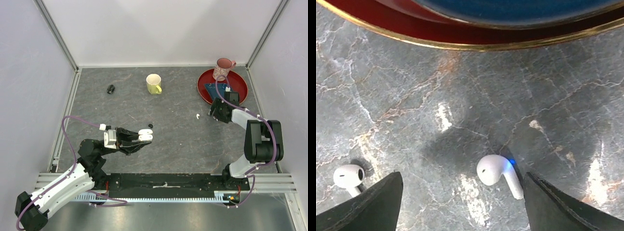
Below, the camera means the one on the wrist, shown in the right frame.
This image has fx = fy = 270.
How far ahead along the tool axis is the red tray located at (454,32) from the TCP in inches? Answer in a sentence. Answer: The fingertips would come level with the red tray located at (454,32) after a forward move of 1.3 in.
